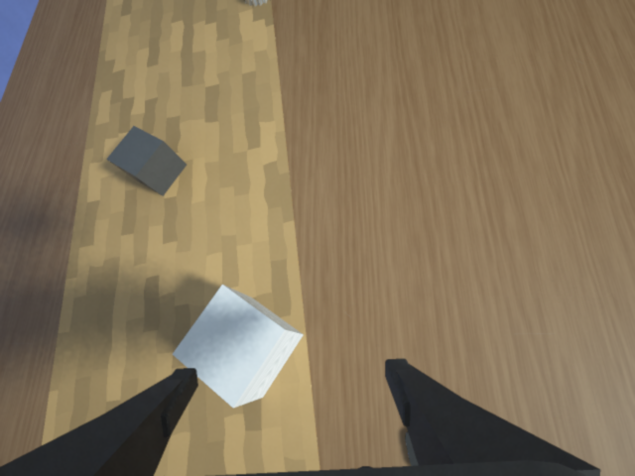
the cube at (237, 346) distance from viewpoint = 7.9 inches
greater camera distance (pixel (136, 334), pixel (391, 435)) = pixel (136, 334)
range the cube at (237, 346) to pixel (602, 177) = 11.2 inches
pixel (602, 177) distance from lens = 9.7 inches
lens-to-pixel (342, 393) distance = 9.0 inches
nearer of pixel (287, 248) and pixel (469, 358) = pixel (469, 358)
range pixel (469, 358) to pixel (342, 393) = 3.5 inches
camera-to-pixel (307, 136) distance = 12.0 inches
